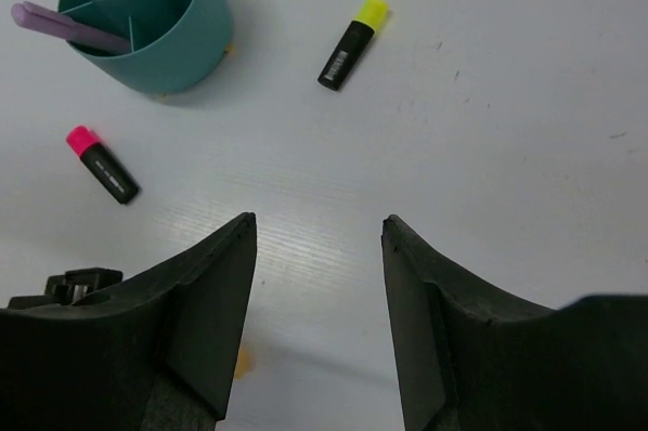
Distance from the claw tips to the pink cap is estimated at 0.403 meters.
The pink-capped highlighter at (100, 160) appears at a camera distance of 0.438 meters.
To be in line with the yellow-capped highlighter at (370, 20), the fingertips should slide 0.039 meters right.
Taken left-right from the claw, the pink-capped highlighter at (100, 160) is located 0.238 meters left.
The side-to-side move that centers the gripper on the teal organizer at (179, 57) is 0.142 meters left.
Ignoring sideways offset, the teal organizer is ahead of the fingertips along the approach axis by 0.254 meters.
